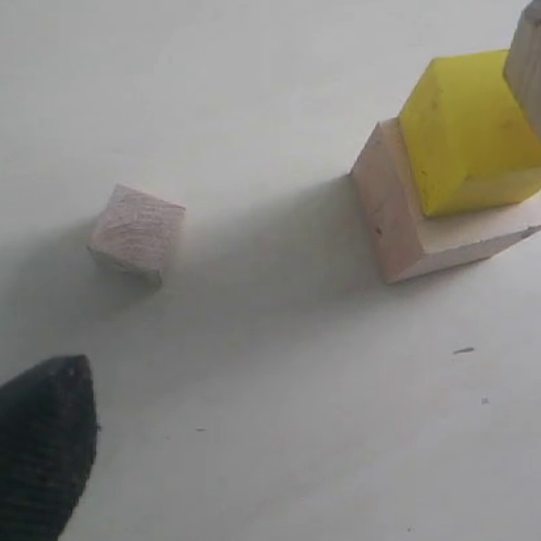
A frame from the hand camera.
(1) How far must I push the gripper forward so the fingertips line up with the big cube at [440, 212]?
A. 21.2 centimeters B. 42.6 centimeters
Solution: A
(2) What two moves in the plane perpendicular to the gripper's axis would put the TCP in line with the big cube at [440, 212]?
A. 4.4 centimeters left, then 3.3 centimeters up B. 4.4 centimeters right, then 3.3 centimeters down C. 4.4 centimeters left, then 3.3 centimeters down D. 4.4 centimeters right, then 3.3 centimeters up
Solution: B
